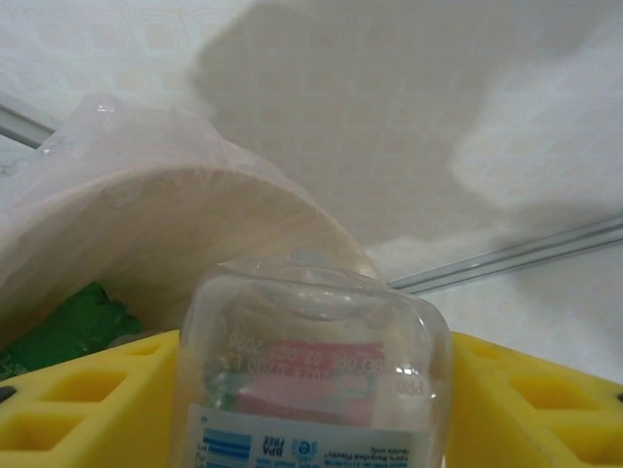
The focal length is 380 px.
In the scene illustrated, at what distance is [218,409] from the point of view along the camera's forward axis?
78 millimetres

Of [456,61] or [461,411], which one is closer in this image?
[461,411]

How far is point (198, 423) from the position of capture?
7.8cm

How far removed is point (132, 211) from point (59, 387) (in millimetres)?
110

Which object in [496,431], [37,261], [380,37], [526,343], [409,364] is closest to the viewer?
[496,431]

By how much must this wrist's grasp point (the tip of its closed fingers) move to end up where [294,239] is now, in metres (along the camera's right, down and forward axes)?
(-0.011, -0.025, 0.157)

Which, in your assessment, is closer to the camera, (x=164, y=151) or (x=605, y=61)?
(x=164, y=151)

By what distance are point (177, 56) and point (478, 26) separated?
260 millimetres

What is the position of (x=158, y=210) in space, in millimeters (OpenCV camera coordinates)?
(-73, -11, 182)

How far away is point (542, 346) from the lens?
0.61 meters

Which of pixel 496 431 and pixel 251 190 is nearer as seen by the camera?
pixel 496 431

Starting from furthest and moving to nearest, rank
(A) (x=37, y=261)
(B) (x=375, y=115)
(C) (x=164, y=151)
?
(B) (x=375, y=115)
(C) (x=164, y=151)
(A) (x=37, y=261)

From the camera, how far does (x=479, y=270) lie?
2.327ft

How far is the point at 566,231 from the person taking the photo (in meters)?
0.62

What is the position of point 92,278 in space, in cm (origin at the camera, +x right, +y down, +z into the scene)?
(-13.5, 2.8, 23.4)

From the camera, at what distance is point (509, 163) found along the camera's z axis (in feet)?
1.52

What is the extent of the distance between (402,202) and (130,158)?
446 mm

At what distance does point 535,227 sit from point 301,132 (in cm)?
42.7

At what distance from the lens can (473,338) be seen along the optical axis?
0.09 m

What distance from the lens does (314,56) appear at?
0.34 meters

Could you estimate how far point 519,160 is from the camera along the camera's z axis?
0.46 metres

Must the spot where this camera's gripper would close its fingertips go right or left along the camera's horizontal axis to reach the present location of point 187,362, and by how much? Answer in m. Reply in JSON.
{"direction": "left", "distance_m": 0.028}

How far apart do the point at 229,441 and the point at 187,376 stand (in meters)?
0.02

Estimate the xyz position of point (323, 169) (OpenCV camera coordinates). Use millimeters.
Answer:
(17, -80, 485)

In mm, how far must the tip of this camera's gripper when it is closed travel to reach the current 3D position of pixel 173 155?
111

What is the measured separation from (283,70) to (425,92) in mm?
139

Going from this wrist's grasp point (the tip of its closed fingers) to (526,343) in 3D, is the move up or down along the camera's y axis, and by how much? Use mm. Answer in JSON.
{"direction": "down", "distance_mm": 153}
